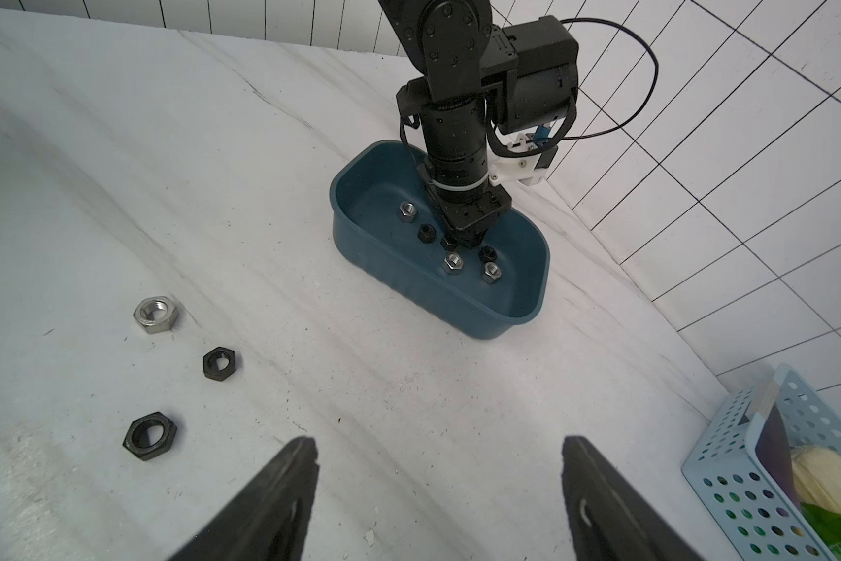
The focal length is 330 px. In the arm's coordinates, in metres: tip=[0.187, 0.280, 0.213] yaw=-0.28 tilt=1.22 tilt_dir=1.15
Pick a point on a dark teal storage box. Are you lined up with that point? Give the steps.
Dark teal storage box: at (441, 302)
Going straight down, the gripper lands at: (337, 528)
Offset right in the image ≈ 0.063 m
Offset up in the image ≈ 0.175 m
Image right, in the arm's axes = (cos(yaw), sin(yaw)) = (cos(-0.28), sin(-0.28)) = (0.961, -0.276)
Image up, in the arm's axes = (-sin(yaw), cos(yaw)) = (0.276, 0.961)
Move = offset right · image right + offset up · image up = 0.063 · (0.961, -0.276) + 0.175 · (0.276, 0.961) = (0.109, 0.151) m
Target = tip + move = (0.187, 0.280) + (0.109, 0.151) = (0.296, 0.431) m
Length of the move = √(0.109² + 0.151²) = 0.186 m
Lined up (within 0.02 m)? 0.186 ≥ 0.02, so no
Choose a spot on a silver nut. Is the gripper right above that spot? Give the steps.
Silver nut: at (156, 315)
Going straight down, the gripper lands at: (337, 528)
Offset right in the image ≈ -0.169 m
Offset up in the image ≈ 0.121 m
Image right, in the arm's axes = (cos(yaw), sin(yaw)) = (cos(-0.28), sin(-0.28)) = (0.961, -0.276)
Image up, in the arm's axes = (-sin(yaw), cos(yaw)) = (0.276, 0.961)
Move = offset right · image right + offset up · image up = -0.169 · (0.961, -0.276) + 0.121 · (0.276, 0.961) = (-0.129, 0.163) m
Target = tip + move = (0.187, 0.280) + (-0.129, 0.163) = (0.058, 0.443) m
Length of the move = √((-0.129)² + 0.163²) = 0.208 m
Lined up (within 0.02 m)? 0.208 ≥ 0.02, so no
